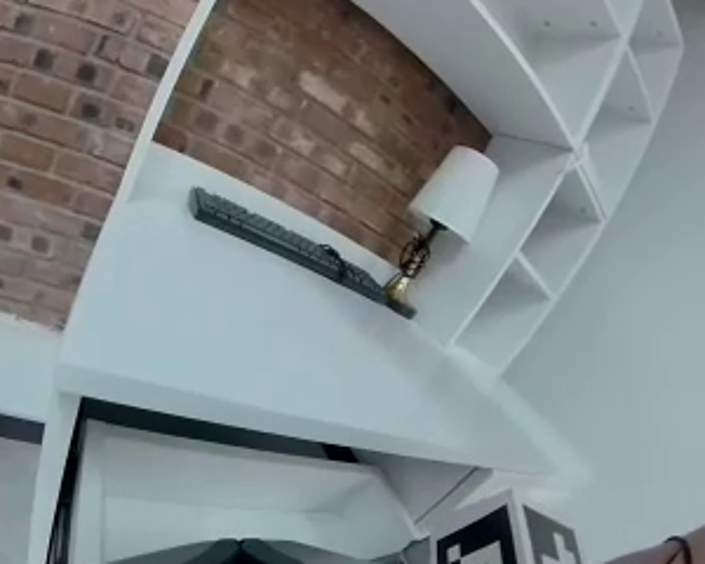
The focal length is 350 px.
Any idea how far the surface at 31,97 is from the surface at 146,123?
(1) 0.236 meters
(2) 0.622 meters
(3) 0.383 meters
(3)
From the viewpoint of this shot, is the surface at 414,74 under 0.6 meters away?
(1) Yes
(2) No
(2)
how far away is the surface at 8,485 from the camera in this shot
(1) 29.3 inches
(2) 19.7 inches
(2)
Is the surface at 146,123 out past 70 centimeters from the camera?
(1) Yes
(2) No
(2)
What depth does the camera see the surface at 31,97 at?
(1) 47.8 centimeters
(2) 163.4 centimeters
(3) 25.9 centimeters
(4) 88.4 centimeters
(1)
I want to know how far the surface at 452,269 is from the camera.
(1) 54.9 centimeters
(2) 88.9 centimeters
(2)
